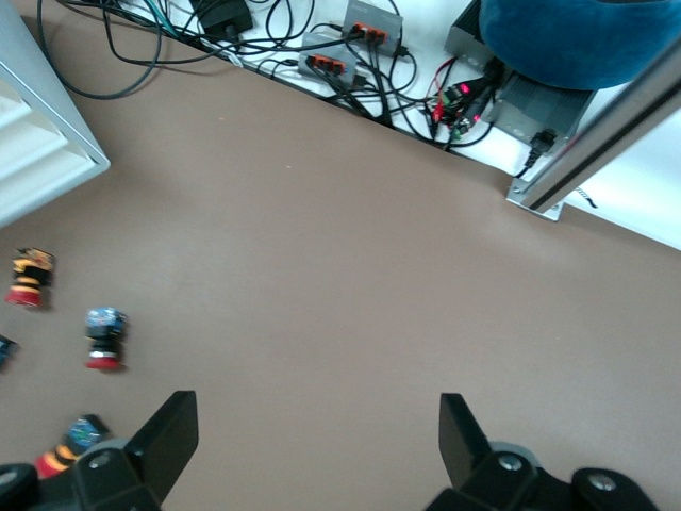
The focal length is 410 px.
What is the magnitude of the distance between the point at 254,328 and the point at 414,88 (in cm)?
45.3

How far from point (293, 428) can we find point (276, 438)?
0.025 metres

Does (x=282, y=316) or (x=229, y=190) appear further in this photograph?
(x=229, y=190)

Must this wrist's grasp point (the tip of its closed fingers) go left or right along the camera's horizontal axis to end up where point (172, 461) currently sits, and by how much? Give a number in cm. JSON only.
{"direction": "left", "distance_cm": 4.3}

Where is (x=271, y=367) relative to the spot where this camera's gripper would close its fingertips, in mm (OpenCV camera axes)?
(-87, 83, 390)

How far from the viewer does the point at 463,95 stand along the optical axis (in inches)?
25.24

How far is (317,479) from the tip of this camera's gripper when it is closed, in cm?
41.6

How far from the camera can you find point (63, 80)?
0.670m

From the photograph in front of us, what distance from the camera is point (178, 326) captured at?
1.864ft

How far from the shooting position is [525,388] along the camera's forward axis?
1.807 ft

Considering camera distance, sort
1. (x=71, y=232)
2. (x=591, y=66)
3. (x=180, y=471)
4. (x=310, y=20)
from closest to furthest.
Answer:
(x=180, y=471)
(x=591, y=66)
(x=71, y=232)
(x=310, y=20)

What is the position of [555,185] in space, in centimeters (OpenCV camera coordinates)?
(27.2, -9.5, 52.6)

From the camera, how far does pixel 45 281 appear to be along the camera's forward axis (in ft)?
1.897

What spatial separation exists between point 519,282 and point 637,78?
0.304m

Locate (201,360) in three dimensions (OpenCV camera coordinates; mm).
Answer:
(-192, 136, 556)

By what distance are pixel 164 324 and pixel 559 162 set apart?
0.555 meters

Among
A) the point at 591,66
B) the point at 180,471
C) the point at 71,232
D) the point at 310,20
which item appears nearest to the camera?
the point at 180,471

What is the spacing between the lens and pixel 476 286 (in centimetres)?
58.7

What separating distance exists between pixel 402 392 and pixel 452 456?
434mm

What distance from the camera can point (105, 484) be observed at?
9.5 centimetres

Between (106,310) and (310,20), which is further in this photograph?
(310,20)

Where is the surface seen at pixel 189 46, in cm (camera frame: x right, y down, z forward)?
(-26.1, -36.3, 69.4)

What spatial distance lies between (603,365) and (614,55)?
40.2 cm

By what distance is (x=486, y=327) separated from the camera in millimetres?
572

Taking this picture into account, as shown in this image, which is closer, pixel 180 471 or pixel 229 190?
pixel 180 471

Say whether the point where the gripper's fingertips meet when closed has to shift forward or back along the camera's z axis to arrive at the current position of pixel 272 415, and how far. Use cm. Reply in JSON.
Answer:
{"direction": "forward", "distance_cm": 37.4}

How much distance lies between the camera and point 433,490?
51.7 cm
